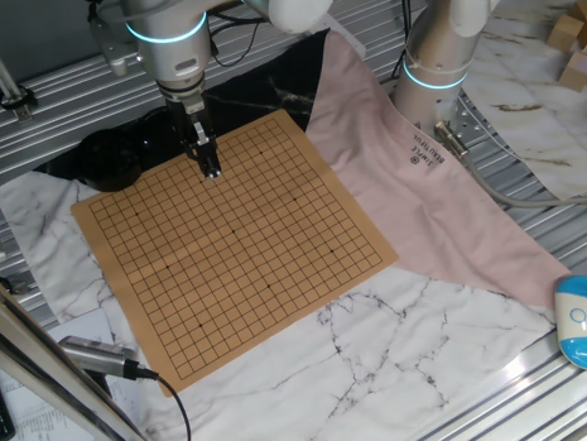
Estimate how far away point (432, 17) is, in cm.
99.2
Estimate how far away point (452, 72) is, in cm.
107.5
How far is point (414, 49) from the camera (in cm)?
106.7
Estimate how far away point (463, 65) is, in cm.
107.4
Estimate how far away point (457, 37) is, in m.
0.997
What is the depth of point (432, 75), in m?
1.081
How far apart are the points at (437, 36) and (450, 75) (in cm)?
9.8
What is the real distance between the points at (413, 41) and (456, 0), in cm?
15.2
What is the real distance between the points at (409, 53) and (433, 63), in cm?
5.6
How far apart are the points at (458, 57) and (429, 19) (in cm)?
9.3
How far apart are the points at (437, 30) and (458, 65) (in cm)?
9.4
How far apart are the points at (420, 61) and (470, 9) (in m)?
0.153
